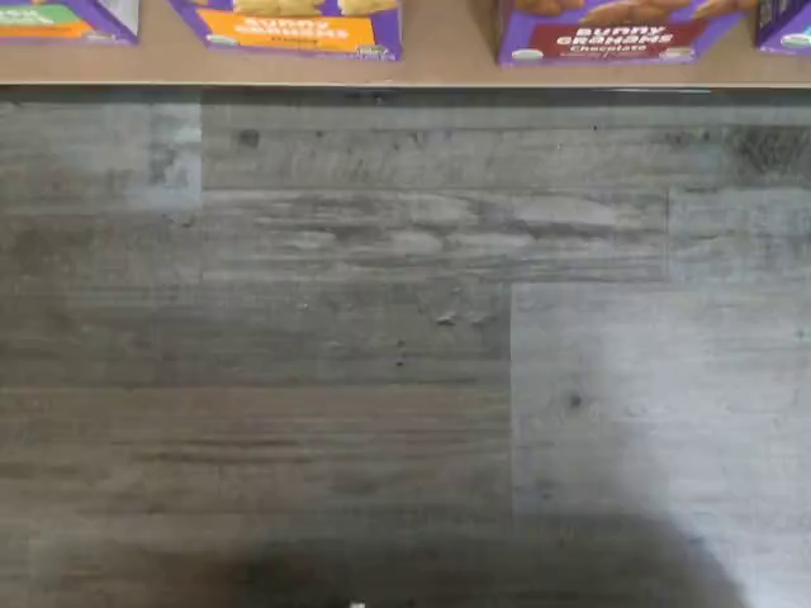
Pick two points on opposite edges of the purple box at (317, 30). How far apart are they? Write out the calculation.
Actual span ≈ 13.5 cm
Endpoints: (194, 30), (399, 30)
Apparent span = 399 − 194 = 205 px
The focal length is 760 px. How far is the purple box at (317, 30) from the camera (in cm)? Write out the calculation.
Depth = focal length × actual span / apparent span = 760 × 13.5 / 205 = 50.0 cm
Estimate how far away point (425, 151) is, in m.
0.614
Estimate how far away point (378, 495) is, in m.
0.618
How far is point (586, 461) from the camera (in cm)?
61.5
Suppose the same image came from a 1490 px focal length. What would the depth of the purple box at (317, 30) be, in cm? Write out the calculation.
Depth = focal length × actual span / apparent span = 1490 × 13.5 / 205 = 98.1 cm
